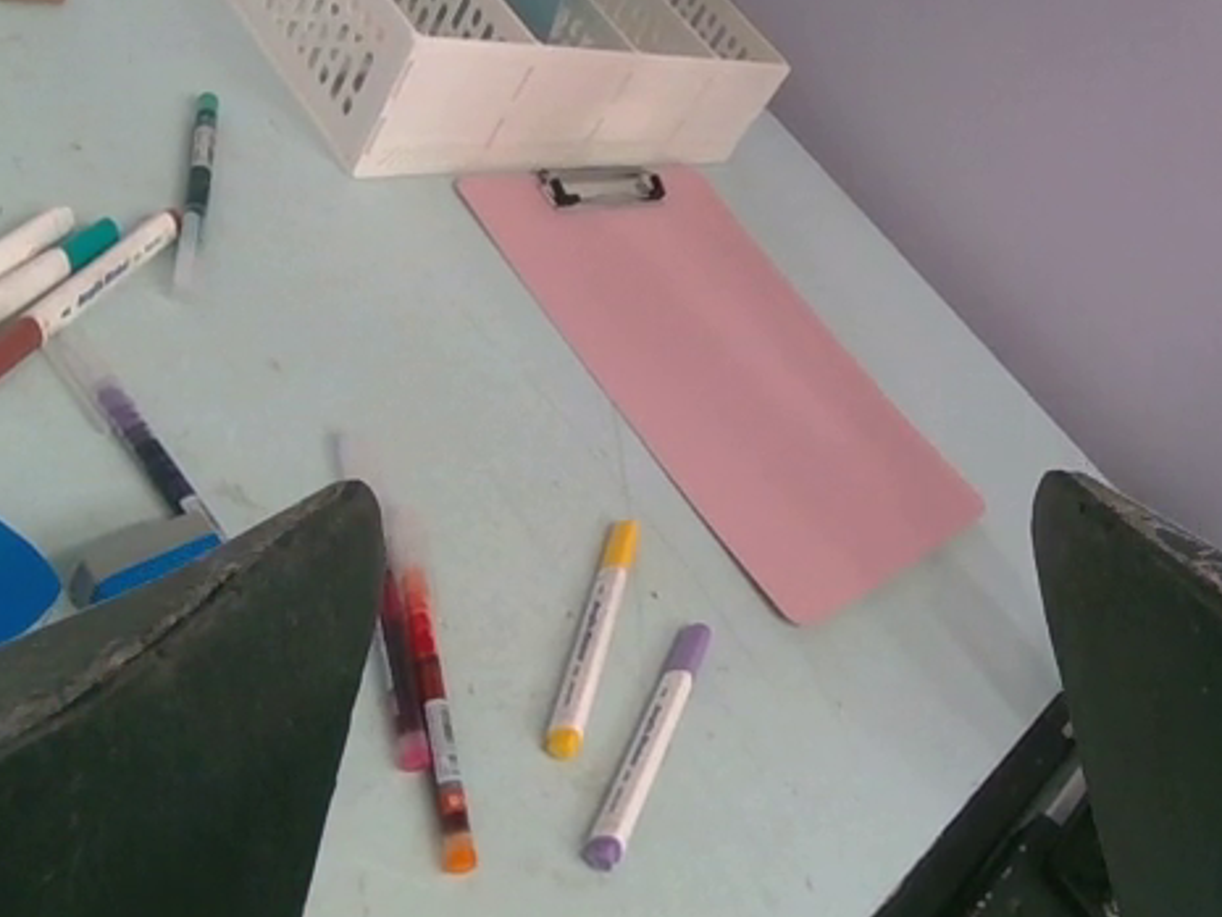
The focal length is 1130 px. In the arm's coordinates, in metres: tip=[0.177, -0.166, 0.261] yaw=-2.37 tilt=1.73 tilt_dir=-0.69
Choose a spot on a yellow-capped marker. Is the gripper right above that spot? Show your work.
Yellow-capped marker: pixel (582, 679)
Spot straight below the gripper: below the picture
Offset right in the picture ≈ 0.099 m
Offset up in the picture ≈ 0.156 m
Picture right, in the arm's axes = (cos(yaw), sin(yaw)) = (cos(-2.37), sin(-2.37)) = (-0.717, -0.697)
Picture up, in the arm's axes = (-sin(yaw), cos(yaw)) = (0.697, -0.717)
Move = offset right · picture right + offset up · picture up = 0.099 · (-0.717, -0.697) + 0.156 · (0.697, -0.717) = (0.038, -0.181) m
New position = tip + move = (0.177, -0.166) + (0.038, -0.181) = (0.215, -0.347) m
Length of the move = √(0.038² + (-0.181)²) = 0.185 m
Lined up (within 0.02 m)? 0.185 ≥ 0.02, so no
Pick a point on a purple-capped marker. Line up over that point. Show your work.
Purple-capped marker: pixel (658, 723)
Spot straight below the gripper: below the picture
Offset right in the picture ≈ 0.133 m
Offset up in the picture ≈ 0.148 m
Picture right, in the arm's axes = (cos(yaw), sin(yaw)) = (cos(-2.37), sin(-2.37)) = (-0.717, -0.697)
Picture up, in the arm's axes = (-sin(yaw), cos(yaw)) = (0.697, -0.717)
Move = offset right · picture right + offset up · picture up = 0.133 · (-0.717, -0.697) + 0.148 · (0.697, -0.717) = (0.008, -0.199) m
New position = tip + move = (0.177, -0.166) + (0.008, -0.199) = (0.185, -0.365) m
Length of the move = √(0.008² + (-0.199)²) = 0.199 m
Lined up already (within 0.02 m)? 0.199 ≥ 0.02, so no
